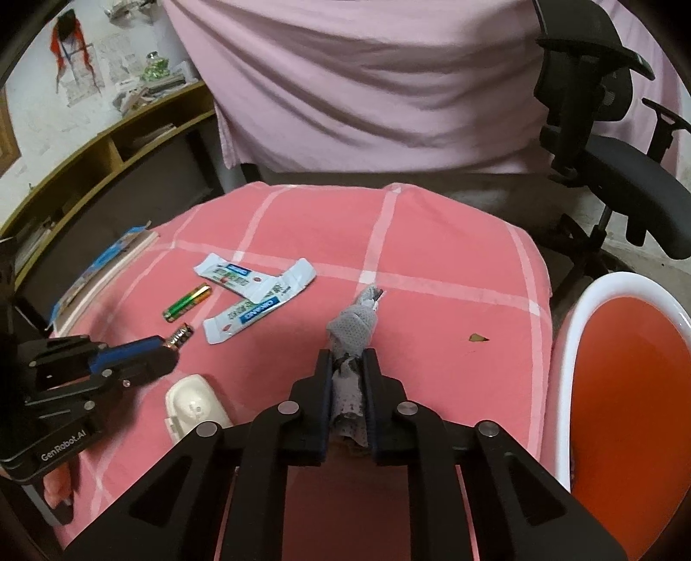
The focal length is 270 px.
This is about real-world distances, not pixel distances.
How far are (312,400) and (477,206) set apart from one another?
1.034 m

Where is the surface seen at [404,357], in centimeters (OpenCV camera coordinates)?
(3.0, 3.4, 12.4)

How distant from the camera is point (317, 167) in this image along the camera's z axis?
0.887m

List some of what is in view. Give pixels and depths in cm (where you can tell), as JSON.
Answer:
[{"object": "orange-lined bin", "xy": [631, 367]}, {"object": "grey crumpled wad", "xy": [352, 341], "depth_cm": 11.8}]

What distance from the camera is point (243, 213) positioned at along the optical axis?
22.7 cm

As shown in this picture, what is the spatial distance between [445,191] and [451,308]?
36.15 inches

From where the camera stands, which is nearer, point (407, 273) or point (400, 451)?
point (400, 451)

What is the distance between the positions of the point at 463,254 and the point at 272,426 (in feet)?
0.486

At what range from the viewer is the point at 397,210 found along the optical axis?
0.624ft

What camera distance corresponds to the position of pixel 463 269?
0.501 ft

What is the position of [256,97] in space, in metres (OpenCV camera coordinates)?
(-0.307, -0.678, 0.730)

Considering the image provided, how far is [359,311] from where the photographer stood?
0.432 ft

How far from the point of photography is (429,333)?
0.431ft

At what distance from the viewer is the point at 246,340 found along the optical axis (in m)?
0.144

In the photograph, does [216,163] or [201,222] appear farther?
[216,163]

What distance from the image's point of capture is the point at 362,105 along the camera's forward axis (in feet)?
2.267

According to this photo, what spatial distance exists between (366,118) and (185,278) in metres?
0.776

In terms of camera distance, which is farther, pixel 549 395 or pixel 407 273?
pixel 407 273
